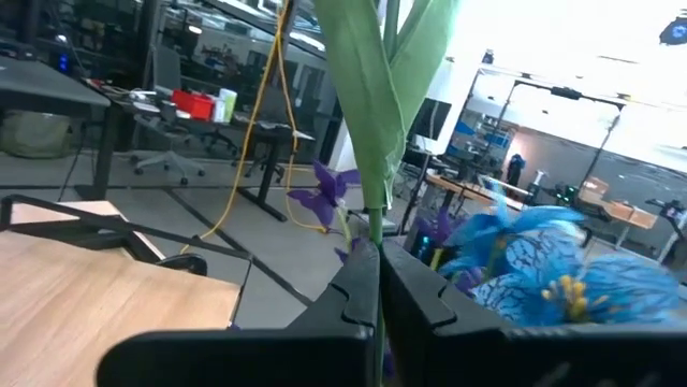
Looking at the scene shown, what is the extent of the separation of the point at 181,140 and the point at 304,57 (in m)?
1.947

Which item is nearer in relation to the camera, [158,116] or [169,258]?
[169,258]

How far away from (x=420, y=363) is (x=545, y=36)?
17.312 ft

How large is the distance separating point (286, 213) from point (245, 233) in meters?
0.664

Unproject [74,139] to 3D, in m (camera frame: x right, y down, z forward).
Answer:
(-2.288, -0.449, 2.855)

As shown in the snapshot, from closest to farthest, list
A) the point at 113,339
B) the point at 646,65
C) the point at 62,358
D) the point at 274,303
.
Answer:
the point at 62,358, the point at 113,339, the point at 274,303, the point at 646,65

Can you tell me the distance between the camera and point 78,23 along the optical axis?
2.773 metres

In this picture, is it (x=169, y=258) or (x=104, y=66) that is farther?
(x=104, y=66)

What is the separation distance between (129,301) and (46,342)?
5.3cm

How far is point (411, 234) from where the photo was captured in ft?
9.697

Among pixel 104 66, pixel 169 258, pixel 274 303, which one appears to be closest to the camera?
pixel 169 258

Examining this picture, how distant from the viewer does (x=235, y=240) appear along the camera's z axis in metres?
2.459

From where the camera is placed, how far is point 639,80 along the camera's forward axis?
4088 millimetres

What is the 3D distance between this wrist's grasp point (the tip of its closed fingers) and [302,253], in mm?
2556

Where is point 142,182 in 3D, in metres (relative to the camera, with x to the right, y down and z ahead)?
(-1.707, -0.091, 2.835)

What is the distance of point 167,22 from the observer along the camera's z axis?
3172 mm

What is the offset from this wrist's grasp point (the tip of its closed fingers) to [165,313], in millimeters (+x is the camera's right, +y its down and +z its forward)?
(-147, 70, 146)

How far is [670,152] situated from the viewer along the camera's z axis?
4.140 m

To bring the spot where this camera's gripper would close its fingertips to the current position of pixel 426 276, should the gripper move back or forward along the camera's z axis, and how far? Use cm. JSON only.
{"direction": "back", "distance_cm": 3.1}

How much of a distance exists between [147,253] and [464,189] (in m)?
2.506

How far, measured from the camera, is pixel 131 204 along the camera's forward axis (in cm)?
242.0

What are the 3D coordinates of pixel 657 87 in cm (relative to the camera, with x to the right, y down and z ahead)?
(360.1, -123.7, 403.6)

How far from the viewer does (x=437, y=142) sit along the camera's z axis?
3.157 metres

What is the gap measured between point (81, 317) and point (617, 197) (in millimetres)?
5498

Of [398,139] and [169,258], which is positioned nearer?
[398,139]

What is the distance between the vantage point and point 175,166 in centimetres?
330.9

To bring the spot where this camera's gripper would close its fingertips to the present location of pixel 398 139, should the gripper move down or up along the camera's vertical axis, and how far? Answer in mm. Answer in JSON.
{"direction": "up", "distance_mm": 35}
